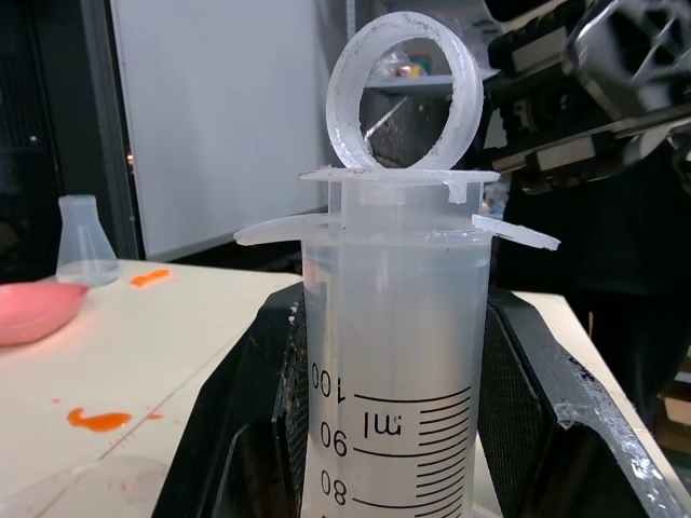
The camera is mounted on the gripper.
Which is closest to the camera between the syringe at (394, 357) and point (87, 296)? The syringe at (394, 357).
Which is closest to the camera between point (479, 289) and point (542, 25)? Point (479, 289).
Which is closest to the camera between point (632, 155) and point (629, 233)? Point (632, 155).
Which is closest to the camera between point (66, 307) and point (31, 103)? Point (66, 307).
